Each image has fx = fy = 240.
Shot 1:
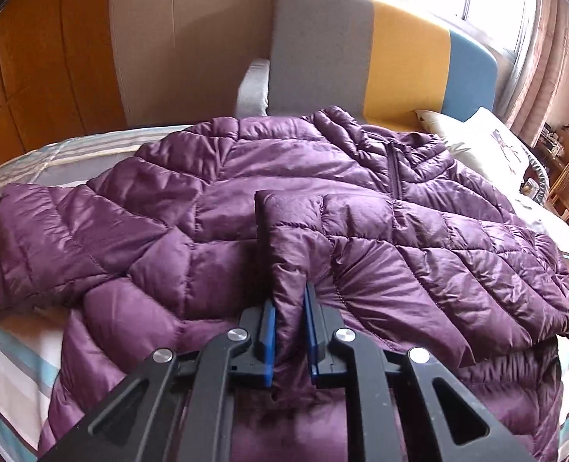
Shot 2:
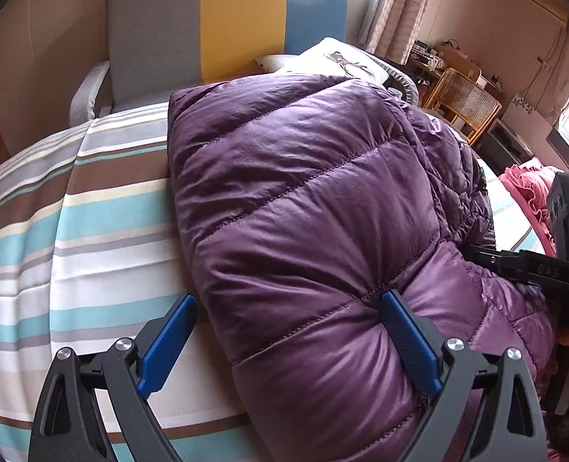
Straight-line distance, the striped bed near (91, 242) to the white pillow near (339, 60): 0.86 m.
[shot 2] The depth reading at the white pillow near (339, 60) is 0.66 m.
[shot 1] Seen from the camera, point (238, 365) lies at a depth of 0.07 m.
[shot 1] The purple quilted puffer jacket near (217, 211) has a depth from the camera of 0.16 m.
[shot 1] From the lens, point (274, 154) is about 0.20 m away.
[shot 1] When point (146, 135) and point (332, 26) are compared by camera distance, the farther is point (332, 26).
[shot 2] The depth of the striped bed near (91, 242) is 0.15 m.
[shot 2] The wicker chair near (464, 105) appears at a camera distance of 1.02 m.
